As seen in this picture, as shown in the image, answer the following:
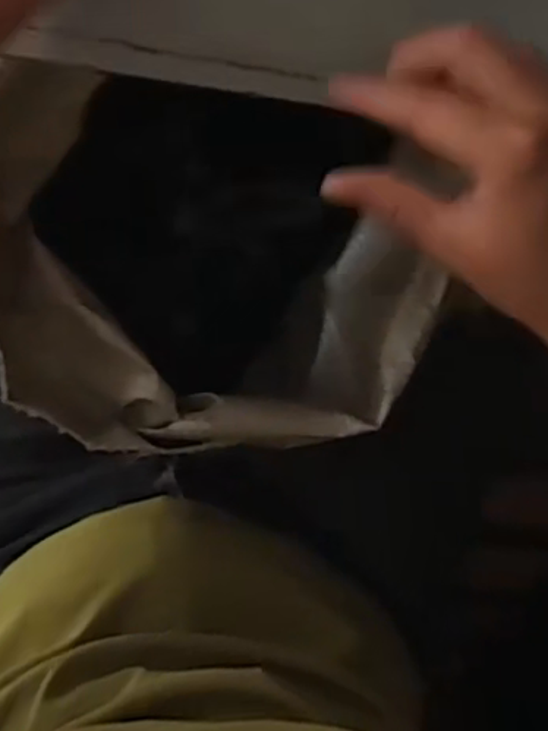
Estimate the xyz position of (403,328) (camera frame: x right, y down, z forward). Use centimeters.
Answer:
(6.4, -2.0, 43.4)

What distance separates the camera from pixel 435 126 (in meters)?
0.298

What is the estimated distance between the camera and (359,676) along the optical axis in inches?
17.03

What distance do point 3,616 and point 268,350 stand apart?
0.738 ft

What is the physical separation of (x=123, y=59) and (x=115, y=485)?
0.256 meters

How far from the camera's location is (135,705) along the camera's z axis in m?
0.374

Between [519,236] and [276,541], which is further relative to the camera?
[276,541]

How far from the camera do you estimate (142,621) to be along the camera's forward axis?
41.4cm

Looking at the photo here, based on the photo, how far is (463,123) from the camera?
294 mm

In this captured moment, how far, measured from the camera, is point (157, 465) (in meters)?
0.495

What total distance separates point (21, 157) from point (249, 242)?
196 millimetres

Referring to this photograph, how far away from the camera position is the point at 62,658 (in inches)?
15.90

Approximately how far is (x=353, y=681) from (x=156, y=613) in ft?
0.321

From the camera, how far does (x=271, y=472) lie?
0.563 meters

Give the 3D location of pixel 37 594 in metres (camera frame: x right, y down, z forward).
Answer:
(-0.119, 0.112, 0.439)

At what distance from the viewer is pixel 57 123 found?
403 millimetres

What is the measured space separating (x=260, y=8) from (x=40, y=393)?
0.221 meters

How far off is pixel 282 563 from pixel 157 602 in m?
0.077

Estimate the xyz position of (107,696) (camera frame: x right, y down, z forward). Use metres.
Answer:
(-0.073, 0.140, 0.385)
